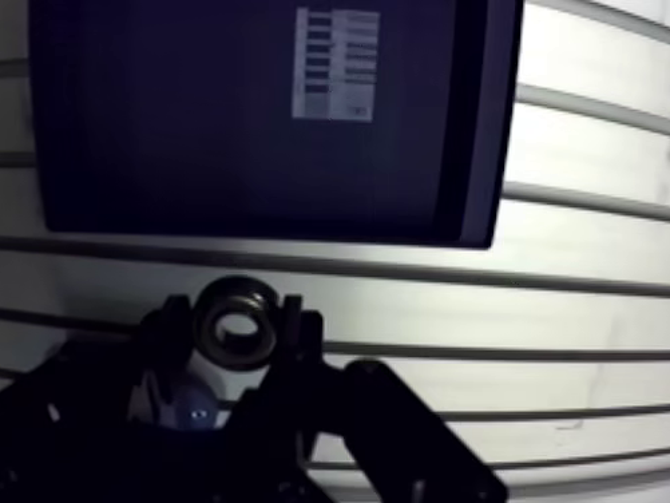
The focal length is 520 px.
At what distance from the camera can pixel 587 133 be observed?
23.5 centimetres

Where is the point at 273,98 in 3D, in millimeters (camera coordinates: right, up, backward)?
(-27, 69, -222)

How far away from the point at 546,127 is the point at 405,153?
0.243 ft

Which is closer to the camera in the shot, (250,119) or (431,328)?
(250,119)

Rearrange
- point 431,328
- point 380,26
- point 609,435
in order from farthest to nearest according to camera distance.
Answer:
1. point 609,435
2. point 431,328
3. point 380,26

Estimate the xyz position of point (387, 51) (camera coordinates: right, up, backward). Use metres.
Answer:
(0.023, 0.088, -0.213)

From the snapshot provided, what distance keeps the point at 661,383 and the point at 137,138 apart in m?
0.371

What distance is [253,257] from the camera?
26.7cm

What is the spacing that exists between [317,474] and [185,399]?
11.0 cm

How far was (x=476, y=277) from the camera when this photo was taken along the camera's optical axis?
273 millimetres

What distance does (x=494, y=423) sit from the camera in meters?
0.313

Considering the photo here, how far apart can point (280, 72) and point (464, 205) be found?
10.1 centimetres

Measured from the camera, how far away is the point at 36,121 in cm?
19.4

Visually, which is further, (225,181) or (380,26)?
(225,181)

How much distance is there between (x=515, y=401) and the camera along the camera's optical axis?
306mm

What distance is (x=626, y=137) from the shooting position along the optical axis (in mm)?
236

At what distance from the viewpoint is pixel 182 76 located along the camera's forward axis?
21.6cm

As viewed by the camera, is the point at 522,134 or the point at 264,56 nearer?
the point at 264,56

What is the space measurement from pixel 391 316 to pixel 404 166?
85mm

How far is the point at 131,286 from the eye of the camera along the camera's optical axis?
0.266 metres

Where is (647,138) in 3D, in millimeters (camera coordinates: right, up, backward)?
(170, 62, -236)

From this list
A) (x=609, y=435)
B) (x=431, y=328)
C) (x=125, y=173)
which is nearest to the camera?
(x=125, y=173)

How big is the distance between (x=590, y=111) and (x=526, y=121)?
0.040m
